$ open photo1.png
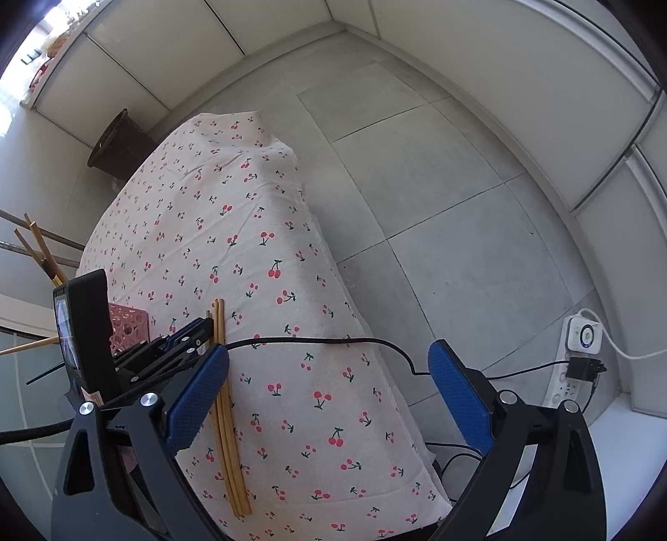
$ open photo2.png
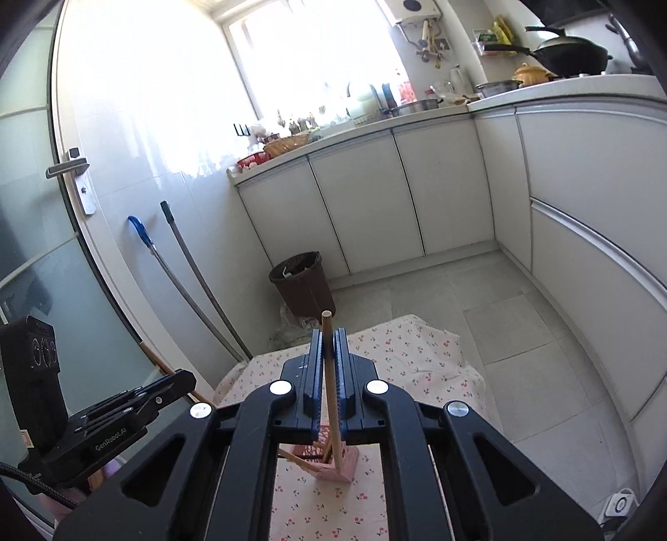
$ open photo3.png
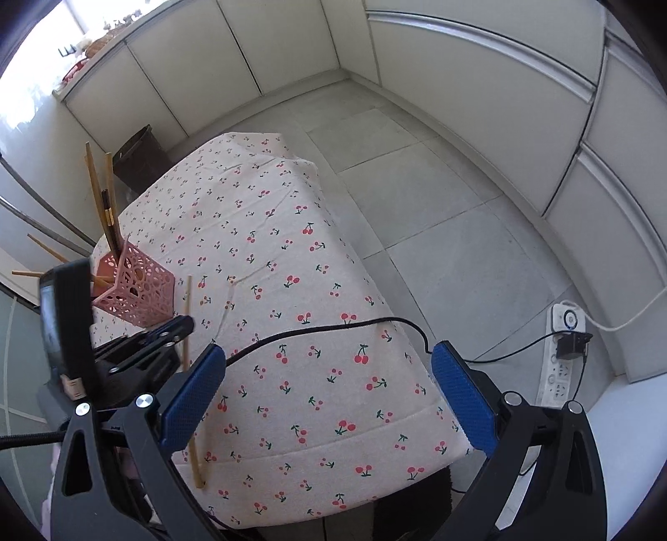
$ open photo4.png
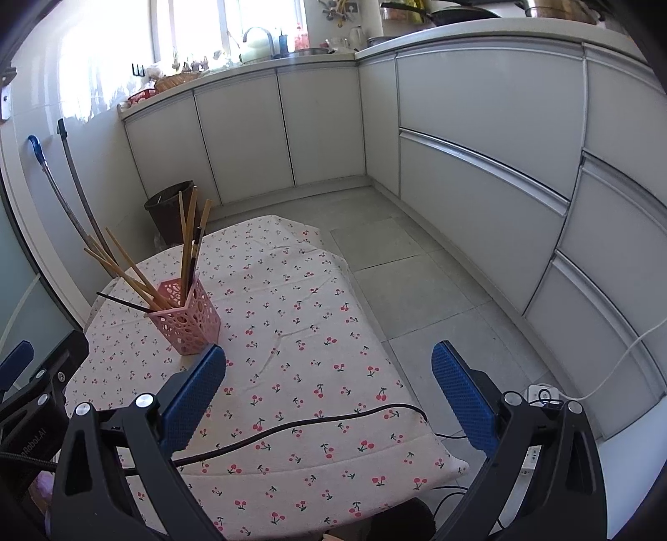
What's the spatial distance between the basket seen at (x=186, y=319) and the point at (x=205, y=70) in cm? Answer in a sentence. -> The basket seen at (x=186, y=319) and the point at (x=205, y=70) sit about 178.1 cm from each other.
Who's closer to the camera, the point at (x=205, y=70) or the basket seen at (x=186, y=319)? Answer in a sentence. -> Between the point at (x=205, y=70) and the basket seen at (x=186, y=319), the one more in the foreground is the basket seen at (x=186, y=319).
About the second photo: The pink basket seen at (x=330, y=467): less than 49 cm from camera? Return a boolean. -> true
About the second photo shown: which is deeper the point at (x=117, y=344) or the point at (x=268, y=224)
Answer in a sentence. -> Measured from the camera, the farther of the point at (x=117, y=344) and the point at (x=268, y=224) is the point at (x=268, y=224).
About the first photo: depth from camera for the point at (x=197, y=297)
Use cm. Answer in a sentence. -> Relative to the camera, the point at (x=197, y=297) sits at a depth of 25.8 cm.
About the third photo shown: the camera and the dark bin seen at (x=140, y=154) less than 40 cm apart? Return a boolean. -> false
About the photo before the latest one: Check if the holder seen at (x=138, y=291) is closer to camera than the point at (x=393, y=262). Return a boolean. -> true
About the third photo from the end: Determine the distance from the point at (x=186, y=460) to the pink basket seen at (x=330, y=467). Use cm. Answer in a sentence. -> Taking depth into account, the point at (x=186, y=460) and the pink basket seen at (x=330, y=467) are 32.7 cm apart.
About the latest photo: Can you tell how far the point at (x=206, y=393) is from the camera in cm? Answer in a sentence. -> Seen from the camera, the point at (x=206, y=393) lies at a depth of 8.6 cm.
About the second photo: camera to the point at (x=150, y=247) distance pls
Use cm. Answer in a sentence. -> Along the camera's viewing axis, the point at (x=150, y=247) is 63.2 cm out.
